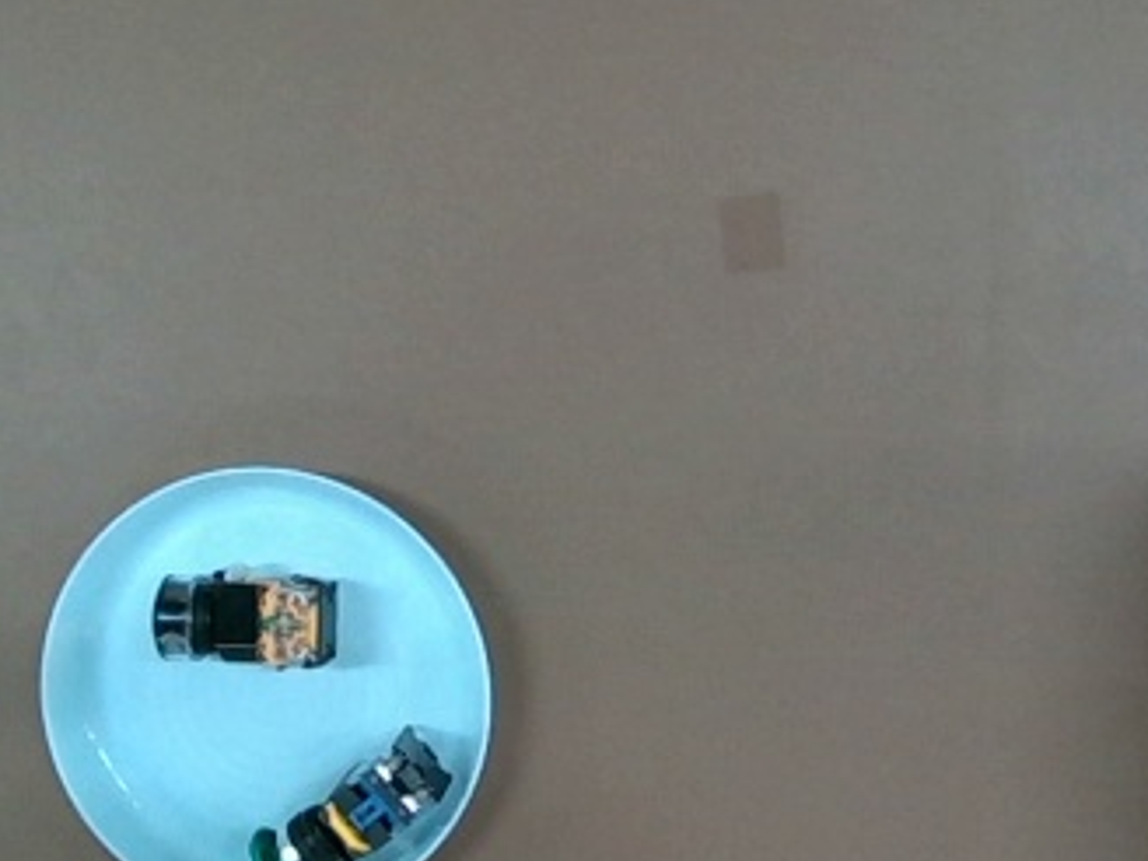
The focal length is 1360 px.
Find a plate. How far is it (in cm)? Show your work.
Location: (124, 747)
Edge pixels: (40, 693), (491, 693)
Size in pixels = 491 - 40 = 451 px
True size ≈ 18.8 cm
Distance = focal length * true size / size in pixels = 1360 * 18.8 / 451 = 56.7 cm
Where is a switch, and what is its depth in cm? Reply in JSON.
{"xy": [253, 617], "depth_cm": 53.4}
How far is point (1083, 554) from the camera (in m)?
0.533
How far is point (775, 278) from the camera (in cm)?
53.2
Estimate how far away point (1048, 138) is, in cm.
52.1
